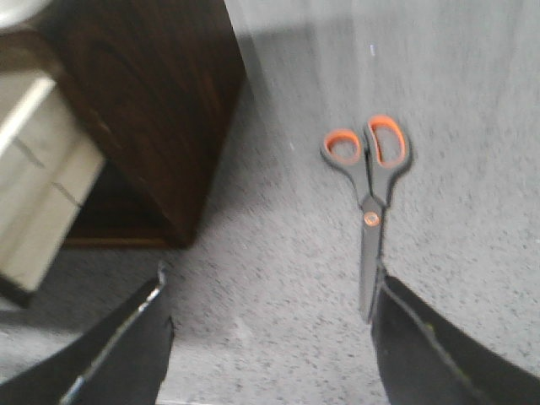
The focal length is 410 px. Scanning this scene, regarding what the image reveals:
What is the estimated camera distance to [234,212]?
1.206 feet

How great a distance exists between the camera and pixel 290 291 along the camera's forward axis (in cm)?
30.9

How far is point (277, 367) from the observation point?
0.911 feet

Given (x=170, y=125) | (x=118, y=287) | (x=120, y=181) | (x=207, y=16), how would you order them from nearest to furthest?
(x=120, y=181) → (x=170, y=125) → (x=118, y=287) → (x=207, y=16)

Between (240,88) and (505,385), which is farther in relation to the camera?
(240,88)

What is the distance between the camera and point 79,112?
24.0 cm

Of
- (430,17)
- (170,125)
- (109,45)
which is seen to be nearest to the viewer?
(109,45)

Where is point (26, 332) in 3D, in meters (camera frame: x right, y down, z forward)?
(-0.199, 0.112, 0.336)

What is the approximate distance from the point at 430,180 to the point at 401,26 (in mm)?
236

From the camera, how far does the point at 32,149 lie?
0.217m

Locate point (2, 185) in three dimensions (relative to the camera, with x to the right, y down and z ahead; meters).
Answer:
(-0.130, -0.004, 0.200)

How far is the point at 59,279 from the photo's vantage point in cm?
36.3

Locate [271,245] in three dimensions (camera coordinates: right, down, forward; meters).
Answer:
(-0.002, 0.043, 0.337)

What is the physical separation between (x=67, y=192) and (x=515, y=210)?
30.5 centimetres

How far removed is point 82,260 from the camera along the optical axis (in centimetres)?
37.2

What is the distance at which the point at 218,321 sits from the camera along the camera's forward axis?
0.307m

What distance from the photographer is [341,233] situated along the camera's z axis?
329mm

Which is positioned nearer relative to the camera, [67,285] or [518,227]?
[518,227]

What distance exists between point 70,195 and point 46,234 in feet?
0.090

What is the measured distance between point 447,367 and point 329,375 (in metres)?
0.217

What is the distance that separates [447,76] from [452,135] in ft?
0.273

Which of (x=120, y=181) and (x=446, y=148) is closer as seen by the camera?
(x=120, y=181)

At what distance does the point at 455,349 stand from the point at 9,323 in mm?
378
